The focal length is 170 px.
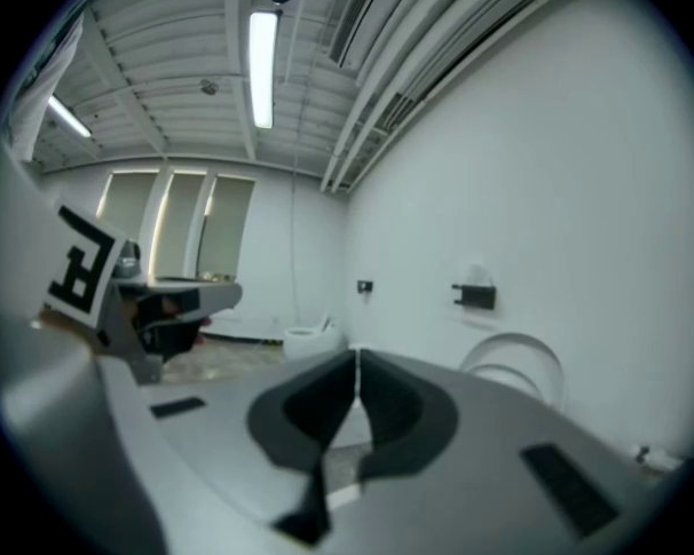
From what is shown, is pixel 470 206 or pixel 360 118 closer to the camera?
pixel 470 206

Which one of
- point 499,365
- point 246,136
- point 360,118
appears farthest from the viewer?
point 246,136

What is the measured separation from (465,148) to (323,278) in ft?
7.631

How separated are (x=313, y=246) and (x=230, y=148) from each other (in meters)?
2.071

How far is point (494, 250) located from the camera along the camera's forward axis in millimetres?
579

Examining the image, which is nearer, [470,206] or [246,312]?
[470,206]

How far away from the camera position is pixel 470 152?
65.8 centimetres

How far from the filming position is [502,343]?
0.388 m

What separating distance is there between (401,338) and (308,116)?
2.476m

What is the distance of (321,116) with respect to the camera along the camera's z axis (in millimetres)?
1503

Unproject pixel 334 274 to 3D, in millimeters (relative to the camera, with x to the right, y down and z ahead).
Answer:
(-189, -53, 2688)

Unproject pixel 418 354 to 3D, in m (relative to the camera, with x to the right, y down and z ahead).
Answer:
(0.433, 0.478, 0.965)

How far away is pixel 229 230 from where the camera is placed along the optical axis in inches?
89.37

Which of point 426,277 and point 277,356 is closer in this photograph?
point 426,277

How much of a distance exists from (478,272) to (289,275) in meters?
2.348

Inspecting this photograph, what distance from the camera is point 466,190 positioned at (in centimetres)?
70.6

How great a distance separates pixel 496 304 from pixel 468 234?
36.1 cm

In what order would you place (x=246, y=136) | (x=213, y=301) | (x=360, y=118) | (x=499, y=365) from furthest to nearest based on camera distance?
(x=246, y=136)
(x=360, y=118)
(x=499, y=365)
(x=213, y=301)

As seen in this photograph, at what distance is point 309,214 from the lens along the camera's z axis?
102.74 inches

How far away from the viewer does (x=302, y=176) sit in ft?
8.486

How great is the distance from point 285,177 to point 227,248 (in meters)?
1.455

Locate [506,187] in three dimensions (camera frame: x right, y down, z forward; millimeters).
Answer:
(678, -377, 499)

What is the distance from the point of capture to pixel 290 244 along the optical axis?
250.9 cm
